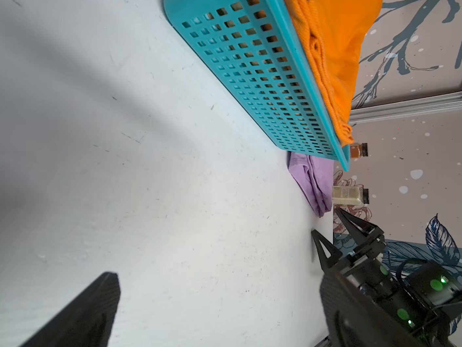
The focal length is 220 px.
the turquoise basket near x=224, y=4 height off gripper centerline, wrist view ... 10.6 cm up.
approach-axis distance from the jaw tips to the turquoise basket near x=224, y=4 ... 11.9 cm.
